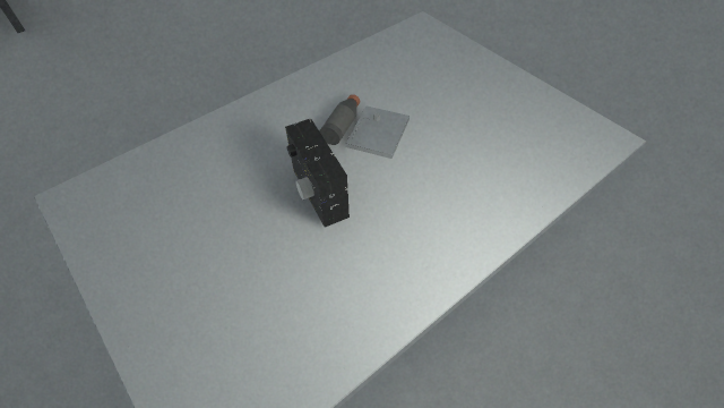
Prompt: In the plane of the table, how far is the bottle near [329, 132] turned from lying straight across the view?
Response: ~67 degrees.

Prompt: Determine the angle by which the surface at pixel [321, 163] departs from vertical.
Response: ~90 degrees.

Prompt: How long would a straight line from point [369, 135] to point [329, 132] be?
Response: ~9.2 cm.

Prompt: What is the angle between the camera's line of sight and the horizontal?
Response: ~52 degrees.

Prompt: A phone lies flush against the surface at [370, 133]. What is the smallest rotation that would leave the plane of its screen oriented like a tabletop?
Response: ~1 degree.

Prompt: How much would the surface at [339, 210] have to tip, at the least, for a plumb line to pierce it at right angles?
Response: ~90 degrees.

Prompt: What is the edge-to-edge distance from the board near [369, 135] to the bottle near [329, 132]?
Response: ~0.8 cm.

